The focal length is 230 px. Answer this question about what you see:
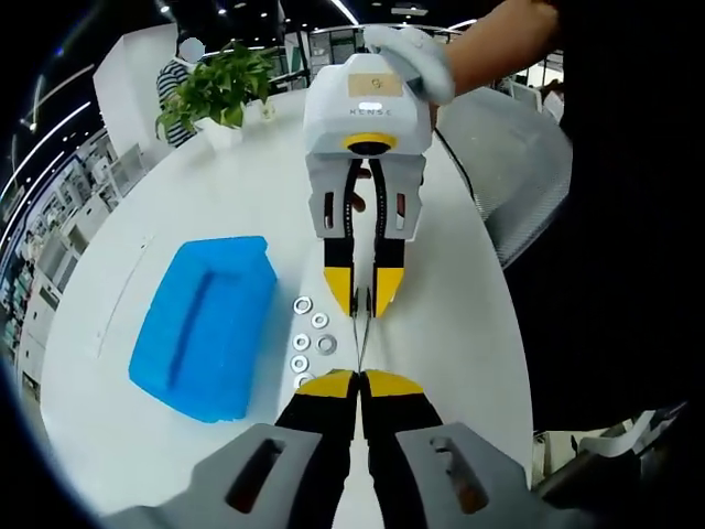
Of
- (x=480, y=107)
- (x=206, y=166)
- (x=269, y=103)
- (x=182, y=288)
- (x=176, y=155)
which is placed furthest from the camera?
(x=176, y=155)

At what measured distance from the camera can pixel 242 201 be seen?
1.148 ft

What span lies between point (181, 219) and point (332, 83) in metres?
0.419

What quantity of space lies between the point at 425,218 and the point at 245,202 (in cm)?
28.4

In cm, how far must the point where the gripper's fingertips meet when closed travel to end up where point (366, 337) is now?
7.6

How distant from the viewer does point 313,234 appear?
279 millimetres

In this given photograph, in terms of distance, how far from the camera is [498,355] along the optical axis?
166mm

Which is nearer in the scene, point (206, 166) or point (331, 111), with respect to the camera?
point (331, 111)

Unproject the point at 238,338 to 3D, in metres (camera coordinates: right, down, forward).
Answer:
(-0.092, 0.057, 0.157)

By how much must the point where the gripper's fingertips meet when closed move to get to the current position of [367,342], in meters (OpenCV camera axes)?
(0.005, 0.006, 0.074)

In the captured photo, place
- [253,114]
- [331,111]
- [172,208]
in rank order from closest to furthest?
[331,111] → [172,208] → [253,114]

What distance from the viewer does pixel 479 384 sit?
153mm

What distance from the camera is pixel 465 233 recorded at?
0.853ft

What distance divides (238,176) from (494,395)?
537 mm

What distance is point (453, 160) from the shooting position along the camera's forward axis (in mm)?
383

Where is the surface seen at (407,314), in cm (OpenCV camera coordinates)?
(4.5, 4.4, 20.2)

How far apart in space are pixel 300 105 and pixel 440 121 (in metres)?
0.704

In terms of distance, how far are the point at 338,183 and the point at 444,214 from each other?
0.586 feet

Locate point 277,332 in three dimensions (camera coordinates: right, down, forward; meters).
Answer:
(-0.074, 0.062, 0.200)

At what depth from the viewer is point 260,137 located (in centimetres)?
58.5

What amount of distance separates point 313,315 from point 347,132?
160 mm

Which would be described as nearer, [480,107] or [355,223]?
[355,223]

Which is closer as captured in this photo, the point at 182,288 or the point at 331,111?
the point at 331,111

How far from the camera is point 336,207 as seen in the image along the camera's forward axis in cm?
16.5

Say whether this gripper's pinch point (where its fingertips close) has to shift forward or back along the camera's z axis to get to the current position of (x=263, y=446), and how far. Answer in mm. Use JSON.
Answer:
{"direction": "back", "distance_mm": 70}

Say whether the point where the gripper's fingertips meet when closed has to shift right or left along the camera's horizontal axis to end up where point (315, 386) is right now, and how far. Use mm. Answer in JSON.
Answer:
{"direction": "left", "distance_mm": 21}

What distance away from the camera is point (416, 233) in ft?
0.871
